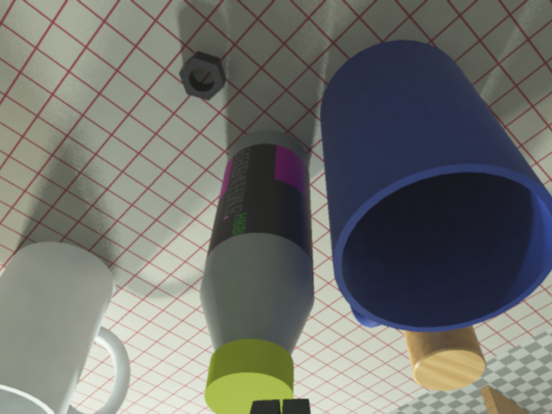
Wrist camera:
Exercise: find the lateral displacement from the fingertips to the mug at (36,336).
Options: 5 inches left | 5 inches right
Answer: 5 inches left
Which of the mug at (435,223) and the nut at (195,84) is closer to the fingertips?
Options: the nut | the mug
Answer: the mug
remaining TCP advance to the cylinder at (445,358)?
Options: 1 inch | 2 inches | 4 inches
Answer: 4 inches
